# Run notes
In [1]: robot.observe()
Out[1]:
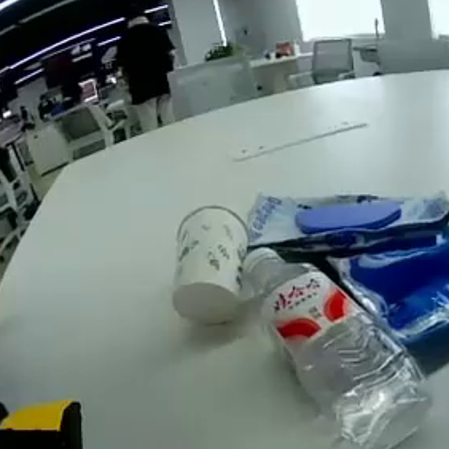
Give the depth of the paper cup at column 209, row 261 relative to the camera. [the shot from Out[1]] Around 24.9 centimetres
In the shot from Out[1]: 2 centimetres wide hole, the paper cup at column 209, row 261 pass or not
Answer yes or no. No
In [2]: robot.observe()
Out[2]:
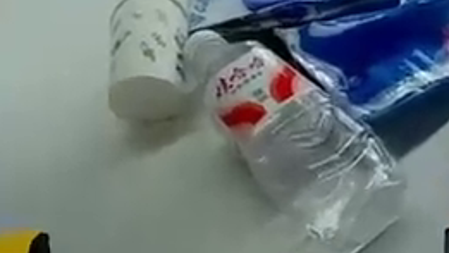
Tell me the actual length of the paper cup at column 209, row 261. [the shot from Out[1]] Around 9.8 centimetres
